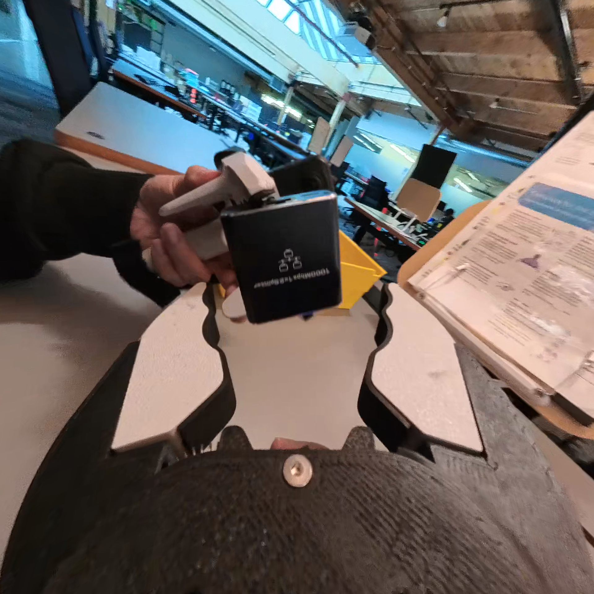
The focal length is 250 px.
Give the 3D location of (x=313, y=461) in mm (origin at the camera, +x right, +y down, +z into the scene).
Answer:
(3, 34, 52)

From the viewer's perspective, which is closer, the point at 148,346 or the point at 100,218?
the point at 148,346

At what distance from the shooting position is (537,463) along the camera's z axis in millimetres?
55

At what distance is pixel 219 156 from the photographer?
0.166 m

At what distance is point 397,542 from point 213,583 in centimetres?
2.9

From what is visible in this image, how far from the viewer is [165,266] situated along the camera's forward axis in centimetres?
18.4

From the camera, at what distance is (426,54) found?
4607 millimetres

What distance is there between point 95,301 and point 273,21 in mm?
7202

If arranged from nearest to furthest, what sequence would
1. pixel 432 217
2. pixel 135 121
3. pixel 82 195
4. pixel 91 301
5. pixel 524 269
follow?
pixel 82 195 → pixel 91 301 → pixel 524 269 → pixel 135 121 → pixel 432 217

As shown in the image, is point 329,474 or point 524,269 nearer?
point 329,474

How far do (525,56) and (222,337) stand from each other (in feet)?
18.734

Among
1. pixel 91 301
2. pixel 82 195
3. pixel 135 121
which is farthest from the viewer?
pixel 135 121

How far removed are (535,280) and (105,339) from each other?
557 mm

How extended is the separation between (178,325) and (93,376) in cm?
17.2

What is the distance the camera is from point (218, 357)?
80 millimetres

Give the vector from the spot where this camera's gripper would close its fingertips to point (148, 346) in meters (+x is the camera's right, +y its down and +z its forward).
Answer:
(-0.050, 0.025, -0.060)

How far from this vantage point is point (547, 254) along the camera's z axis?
378 mm

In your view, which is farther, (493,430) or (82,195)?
(82,195)

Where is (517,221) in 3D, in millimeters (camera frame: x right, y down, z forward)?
(366, -126, 414)

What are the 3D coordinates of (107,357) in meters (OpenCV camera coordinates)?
(-0.167, 0.053, 0.220)

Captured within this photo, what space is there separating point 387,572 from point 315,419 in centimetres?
24.3

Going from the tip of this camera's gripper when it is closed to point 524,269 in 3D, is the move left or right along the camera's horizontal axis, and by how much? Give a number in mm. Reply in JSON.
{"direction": "right", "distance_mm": 352}

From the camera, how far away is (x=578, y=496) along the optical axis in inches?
14.13

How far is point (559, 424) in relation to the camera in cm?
31.2

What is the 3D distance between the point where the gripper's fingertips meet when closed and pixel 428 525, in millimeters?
114

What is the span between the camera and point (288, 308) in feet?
0.398

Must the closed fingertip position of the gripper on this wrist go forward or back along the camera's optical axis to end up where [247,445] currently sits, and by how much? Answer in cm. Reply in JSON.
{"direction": "back", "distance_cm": 8.7}
